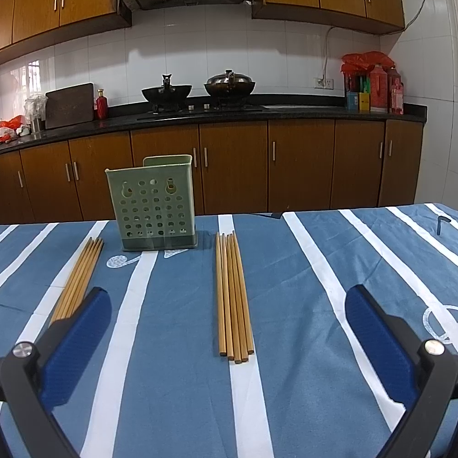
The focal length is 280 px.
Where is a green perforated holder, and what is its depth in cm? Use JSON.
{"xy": [153, 195], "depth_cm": 41.8}
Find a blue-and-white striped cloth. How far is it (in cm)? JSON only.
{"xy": [171, 424], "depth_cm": 18.4}
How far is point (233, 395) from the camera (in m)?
0.215
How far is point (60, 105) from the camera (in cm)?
173.4
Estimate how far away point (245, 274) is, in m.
0.393
